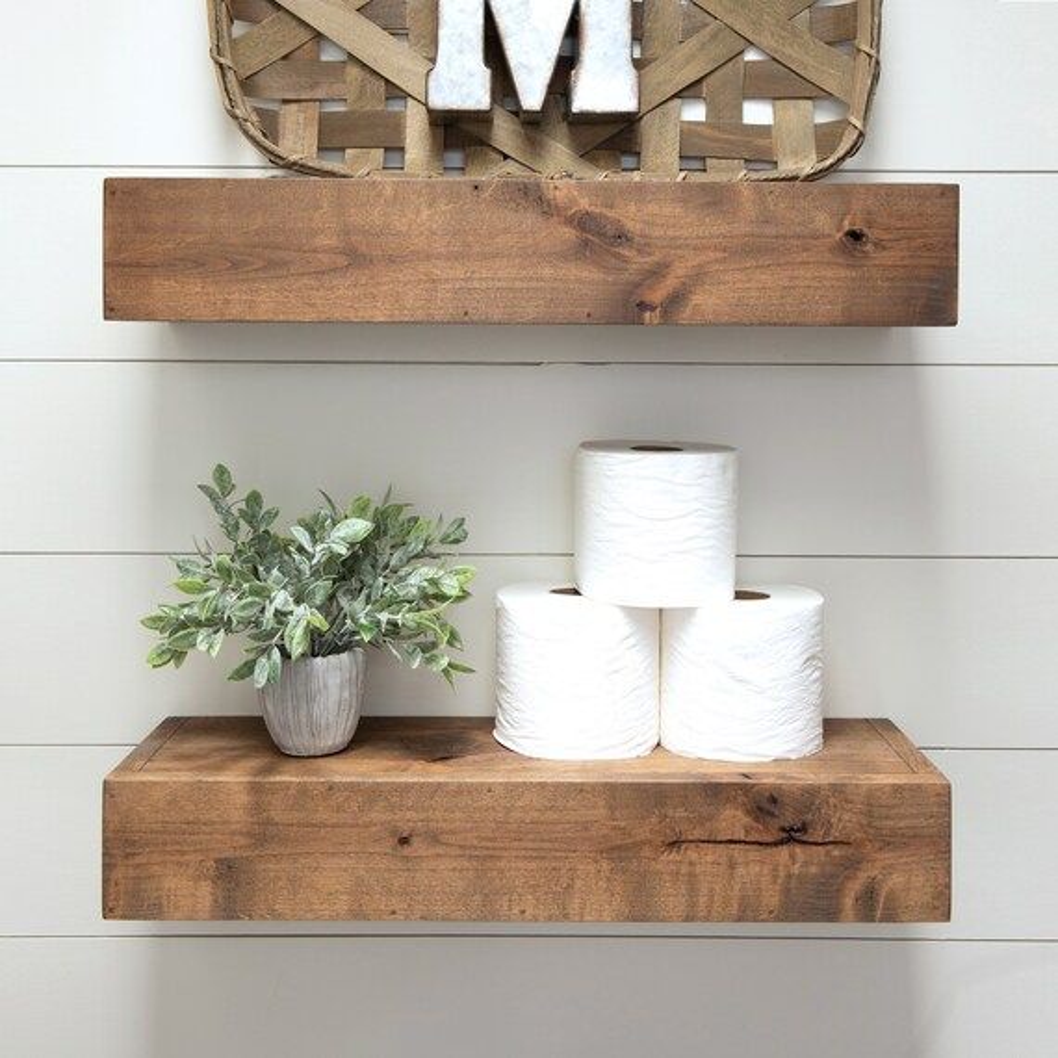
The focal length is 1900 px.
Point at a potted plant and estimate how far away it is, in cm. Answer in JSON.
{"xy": [314, 606], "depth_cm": 126.0}
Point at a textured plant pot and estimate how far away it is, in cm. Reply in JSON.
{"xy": [316, 704], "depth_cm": 128.0}
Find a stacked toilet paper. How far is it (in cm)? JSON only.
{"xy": [659, 624], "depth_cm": 131.2}
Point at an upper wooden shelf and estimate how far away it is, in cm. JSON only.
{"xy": [528, 253], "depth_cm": 123.7}
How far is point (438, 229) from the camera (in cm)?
123.7
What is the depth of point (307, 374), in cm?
138.2
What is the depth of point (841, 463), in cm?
138.9
